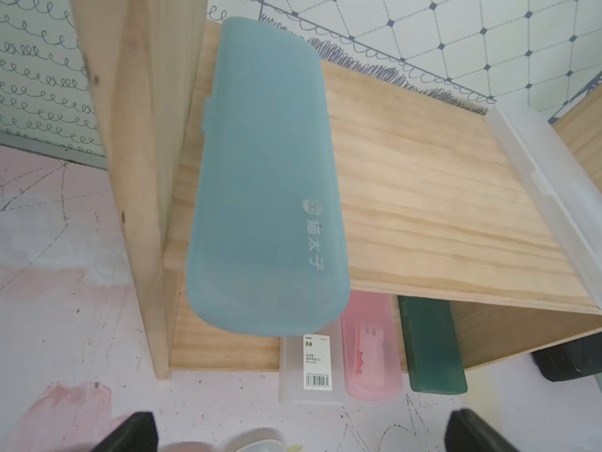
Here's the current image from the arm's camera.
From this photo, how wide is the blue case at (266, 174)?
7.2 centimetres
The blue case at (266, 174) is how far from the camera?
15.8 centimetres
